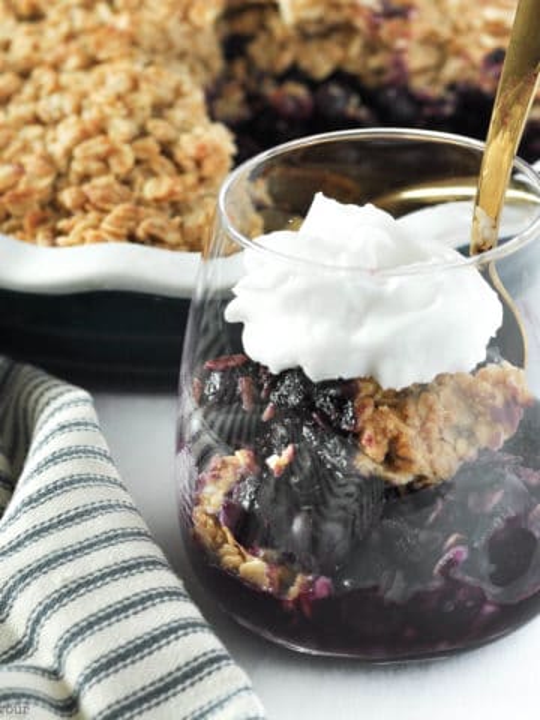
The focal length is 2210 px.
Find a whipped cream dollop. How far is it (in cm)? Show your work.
Position in the image: (363, 299)
Endpoints: (237, 284), (501, 320)
Apparent size = sqrt((501 - 237)^2 + (320 - 284)^2) = 266 px
Actual size: about 5.8 cm
Depth = focal length * actual size / apparent size = 2210 * 5.8 / 266 = 48.2 cm
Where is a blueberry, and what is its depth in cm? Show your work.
Position in the image: (336, 404)
Endpoints: (324, 383), (351, 431)
Apparent size = sqrt((351 - 324)^2 + (431 - 383)^2) = 55 px
Actual size: about 1.2 cm
Depth = focal length * actual size / apparent size = 2210 * 1.2 / 55 = 48.2 cm
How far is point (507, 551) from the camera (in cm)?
49.0
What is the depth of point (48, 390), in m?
0.58
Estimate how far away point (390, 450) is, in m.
0.48
